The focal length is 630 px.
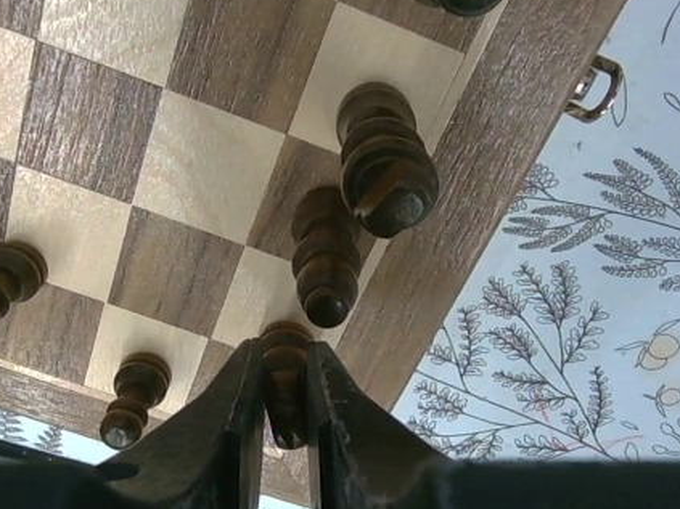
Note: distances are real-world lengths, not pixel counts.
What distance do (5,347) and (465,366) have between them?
14.0cm

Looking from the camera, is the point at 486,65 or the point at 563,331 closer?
the point at 486,65

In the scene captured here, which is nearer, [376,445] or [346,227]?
[376,445]

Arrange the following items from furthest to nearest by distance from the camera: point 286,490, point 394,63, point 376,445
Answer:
1. point 286,490
2. point 394,63
3. point 376,445

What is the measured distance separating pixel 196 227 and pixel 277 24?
5.2cm

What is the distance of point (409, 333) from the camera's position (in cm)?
17.0

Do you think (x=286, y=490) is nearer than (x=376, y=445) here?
No

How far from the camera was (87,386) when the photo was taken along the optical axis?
0.18 metres

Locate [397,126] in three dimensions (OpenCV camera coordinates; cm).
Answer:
(1.0, -2.2, 11.2)

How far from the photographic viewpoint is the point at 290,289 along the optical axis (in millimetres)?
165

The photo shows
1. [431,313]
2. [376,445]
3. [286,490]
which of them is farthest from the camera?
[286,490]

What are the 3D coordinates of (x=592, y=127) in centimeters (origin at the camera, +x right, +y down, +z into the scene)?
(6.6, -3.3, 17.1)

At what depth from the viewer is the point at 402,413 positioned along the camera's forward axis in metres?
0.21

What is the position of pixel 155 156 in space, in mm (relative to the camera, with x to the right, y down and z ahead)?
(-44, -23, 149)

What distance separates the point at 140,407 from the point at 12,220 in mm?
59

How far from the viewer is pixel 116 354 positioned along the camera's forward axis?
17.4 centimetres

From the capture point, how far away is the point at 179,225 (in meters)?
0.16

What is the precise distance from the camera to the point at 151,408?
0.17 m

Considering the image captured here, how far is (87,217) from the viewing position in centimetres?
15.5

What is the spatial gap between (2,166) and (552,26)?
0.13 metres

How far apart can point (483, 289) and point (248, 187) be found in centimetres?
8.1

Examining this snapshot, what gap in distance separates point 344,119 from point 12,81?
3.04 inches

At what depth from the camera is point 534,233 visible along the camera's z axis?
0.18 metres
